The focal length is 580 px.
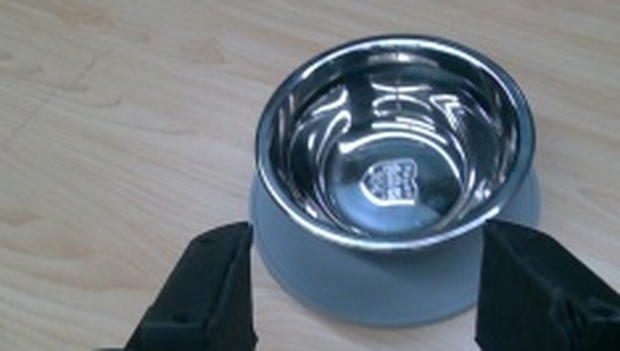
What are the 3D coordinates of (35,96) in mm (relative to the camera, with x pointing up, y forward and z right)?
(56, 420, -196)

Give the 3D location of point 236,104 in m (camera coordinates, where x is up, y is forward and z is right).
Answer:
(0.046, 0.385, -0.048)

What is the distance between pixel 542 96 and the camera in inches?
13.80

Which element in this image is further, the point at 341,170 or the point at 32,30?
the point at 32,30

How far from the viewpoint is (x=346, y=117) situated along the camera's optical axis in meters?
0.330

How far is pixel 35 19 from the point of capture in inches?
18.58

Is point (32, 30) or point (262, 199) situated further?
point (32, 30)

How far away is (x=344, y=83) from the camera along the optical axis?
323 mm

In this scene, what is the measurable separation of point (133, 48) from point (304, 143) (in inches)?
7.38

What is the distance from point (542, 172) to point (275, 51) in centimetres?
19.6

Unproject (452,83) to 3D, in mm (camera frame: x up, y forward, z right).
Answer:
(49, 313, 77)

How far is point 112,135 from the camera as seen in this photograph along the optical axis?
15.20 inches

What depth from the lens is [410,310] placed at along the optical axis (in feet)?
0.919

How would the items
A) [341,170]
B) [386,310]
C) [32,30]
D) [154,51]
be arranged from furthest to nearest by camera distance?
[32,30] > [154,51] > [341,170] > [386,310]

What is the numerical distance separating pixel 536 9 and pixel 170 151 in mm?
262

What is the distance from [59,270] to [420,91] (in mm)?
231

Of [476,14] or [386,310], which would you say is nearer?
[386,310]

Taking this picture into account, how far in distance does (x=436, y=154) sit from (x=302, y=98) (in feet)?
0.266

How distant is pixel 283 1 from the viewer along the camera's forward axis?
439mm

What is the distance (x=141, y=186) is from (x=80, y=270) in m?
0.063

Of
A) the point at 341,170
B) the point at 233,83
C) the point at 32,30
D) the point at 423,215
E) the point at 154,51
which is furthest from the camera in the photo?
the point at 32,30

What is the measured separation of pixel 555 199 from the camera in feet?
1.013

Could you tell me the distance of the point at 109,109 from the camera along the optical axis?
0.400m
